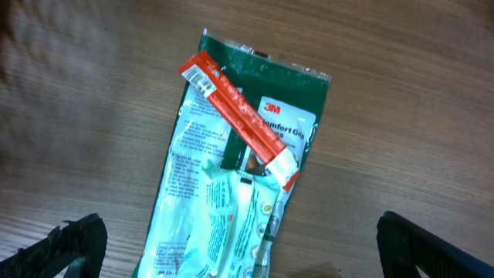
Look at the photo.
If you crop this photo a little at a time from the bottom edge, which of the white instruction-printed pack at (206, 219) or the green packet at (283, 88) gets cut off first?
the white instruction-printed pack
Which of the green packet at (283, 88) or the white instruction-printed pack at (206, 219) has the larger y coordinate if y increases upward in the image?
the green packet
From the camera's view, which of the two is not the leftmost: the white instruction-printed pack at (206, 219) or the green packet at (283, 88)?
the green packet
